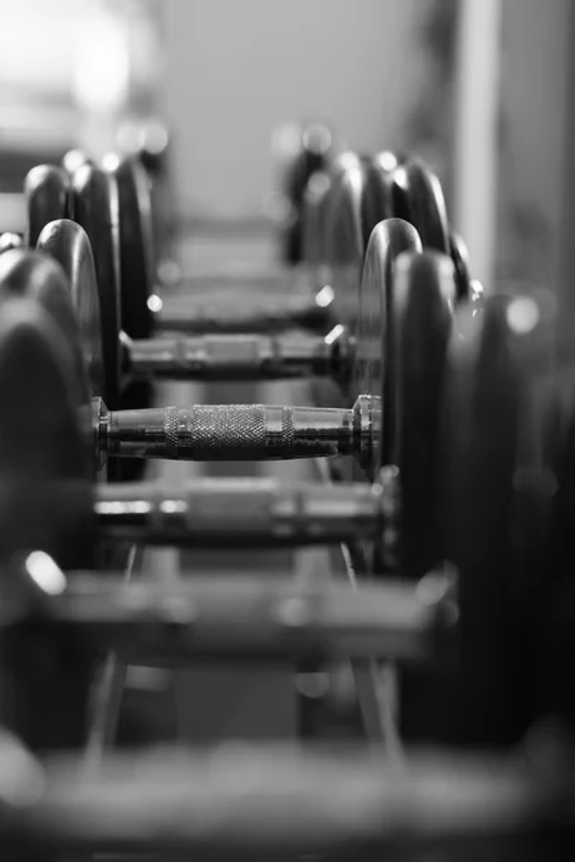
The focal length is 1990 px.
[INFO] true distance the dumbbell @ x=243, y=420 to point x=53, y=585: 27.0 cm
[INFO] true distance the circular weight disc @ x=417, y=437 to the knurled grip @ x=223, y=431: 20.1 cm
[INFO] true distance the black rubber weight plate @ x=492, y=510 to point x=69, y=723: 17.9 cm
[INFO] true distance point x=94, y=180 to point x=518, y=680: 48.2 cm
